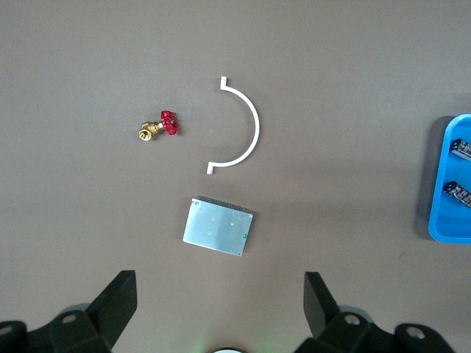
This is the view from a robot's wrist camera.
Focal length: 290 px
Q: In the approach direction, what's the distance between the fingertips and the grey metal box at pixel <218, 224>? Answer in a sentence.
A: To be level with the grey metal box at pixel <218, 224>, the gripper must still advance 16.9 inches.
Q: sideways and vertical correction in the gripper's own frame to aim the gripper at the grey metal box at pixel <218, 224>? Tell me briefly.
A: Go 1.2 inches to the left and 2.8 inches down.
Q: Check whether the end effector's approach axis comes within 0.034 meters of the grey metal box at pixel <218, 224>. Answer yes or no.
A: No
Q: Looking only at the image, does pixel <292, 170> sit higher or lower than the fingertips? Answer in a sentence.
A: Pixel <292, 170> is higher in the image.
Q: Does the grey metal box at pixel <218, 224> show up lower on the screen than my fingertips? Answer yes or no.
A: No.
